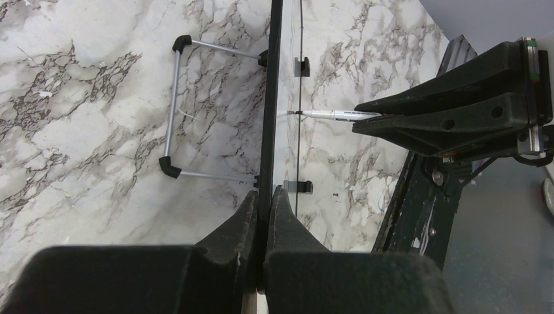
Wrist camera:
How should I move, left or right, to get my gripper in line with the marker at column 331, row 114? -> right
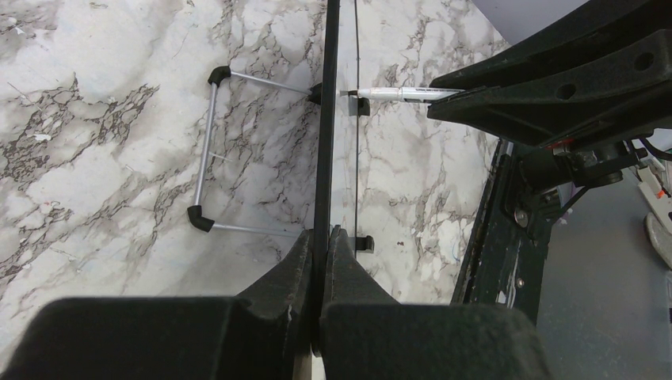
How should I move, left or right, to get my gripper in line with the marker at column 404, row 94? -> right
